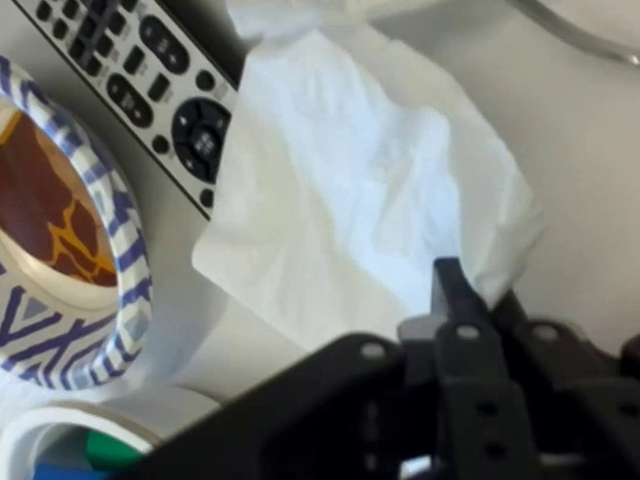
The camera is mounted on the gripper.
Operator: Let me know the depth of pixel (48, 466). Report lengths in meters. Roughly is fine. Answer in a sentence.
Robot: Measured from the camera, pixel (48, 466) is 0.30 m away.
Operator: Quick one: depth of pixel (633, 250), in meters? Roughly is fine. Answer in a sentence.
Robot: From where the picture was taken, pixel (633, 250) is about 0.20 m away.
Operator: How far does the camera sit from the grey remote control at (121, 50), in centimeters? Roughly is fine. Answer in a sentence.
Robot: The distance from the camera to the grey remote control at (121, 50) is 23 cm.
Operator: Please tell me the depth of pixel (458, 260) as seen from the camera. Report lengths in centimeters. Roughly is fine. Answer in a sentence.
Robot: Pixel (458, 260) has a depth from the camera of 16 cm.
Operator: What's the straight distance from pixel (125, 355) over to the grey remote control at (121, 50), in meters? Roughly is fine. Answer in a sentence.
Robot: distance from pixel (125, 355) to the grey remote control at (121, 50) is roughly 0.11 m
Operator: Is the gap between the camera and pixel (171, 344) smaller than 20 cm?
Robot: No.
